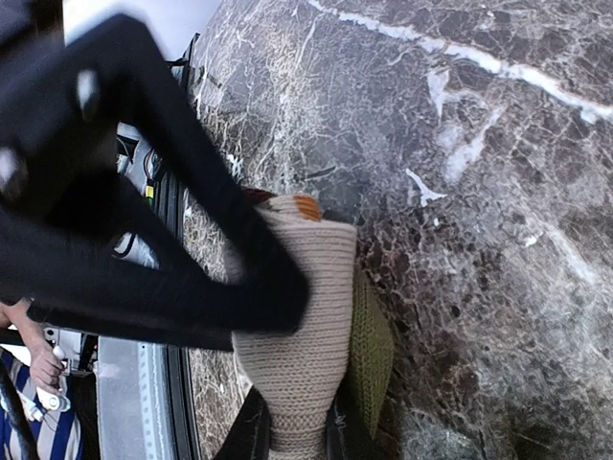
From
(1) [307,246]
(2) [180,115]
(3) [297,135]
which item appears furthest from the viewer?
(3) [297,135]

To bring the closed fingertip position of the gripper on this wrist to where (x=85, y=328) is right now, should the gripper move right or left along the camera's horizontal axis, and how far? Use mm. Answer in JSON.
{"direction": "left", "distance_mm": 68}

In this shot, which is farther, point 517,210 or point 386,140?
point 386,140

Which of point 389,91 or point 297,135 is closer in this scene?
point 389,91

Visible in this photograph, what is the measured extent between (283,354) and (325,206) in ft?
0.215

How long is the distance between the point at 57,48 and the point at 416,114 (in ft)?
0.336

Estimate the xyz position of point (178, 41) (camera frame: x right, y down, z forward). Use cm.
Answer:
(-21.8, -34.6, 50.6)

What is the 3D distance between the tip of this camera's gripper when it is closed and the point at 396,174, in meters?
0.077

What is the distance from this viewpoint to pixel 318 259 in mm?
83

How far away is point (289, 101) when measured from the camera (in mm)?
168

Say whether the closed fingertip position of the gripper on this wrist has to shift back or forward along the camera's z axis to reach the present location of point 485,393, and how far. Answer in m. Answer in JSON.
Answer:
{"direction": "back", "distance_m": 0.029}

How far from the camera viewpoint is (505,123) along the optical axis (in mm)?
75

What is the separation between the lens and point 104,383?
443mm

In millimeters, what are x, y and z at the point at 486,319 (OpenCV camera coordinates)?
(47, 22, 70)

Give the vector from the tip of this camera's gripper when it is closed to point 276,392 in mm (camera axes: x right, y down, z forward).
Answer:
(-6, -12, -19)

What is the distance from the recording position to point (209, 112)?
0.276m

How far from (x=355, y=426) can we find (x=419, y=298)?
0.039 m

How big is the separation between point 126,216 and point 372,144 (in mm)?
91

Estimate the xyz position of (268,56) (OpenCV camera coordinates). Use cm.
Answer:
(-2.0, -12.2, 20.7)

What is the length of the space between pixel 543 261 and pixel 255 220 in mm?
67

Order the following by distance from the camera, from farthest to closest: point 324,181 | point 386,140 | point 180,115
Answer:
point 324,181
point 386,140
point 180,115

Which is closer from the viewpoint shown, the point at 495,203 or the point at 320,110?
the point at 495,203

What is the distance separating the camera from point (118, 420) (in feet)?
1.100

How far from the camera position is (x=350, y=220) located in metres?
0.115

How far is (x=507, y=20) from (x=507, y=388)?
4.24 inches

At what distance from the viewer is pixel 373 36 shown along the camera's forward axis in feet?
0.412

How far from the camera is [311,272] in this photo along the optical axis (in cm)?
8.1
